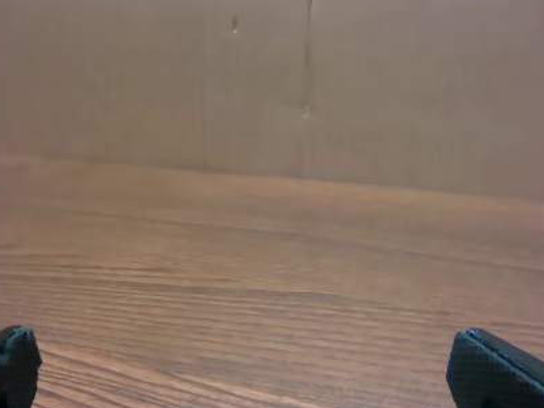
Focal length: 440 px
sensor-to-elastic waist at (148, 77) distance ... no elastic waist visible
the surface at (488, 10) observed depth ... 51.6 centimetres
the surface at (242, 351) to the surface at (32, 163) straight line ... 54.5 centimetres
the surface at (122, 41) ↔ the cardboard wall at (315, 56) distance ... 27.8 centimetres
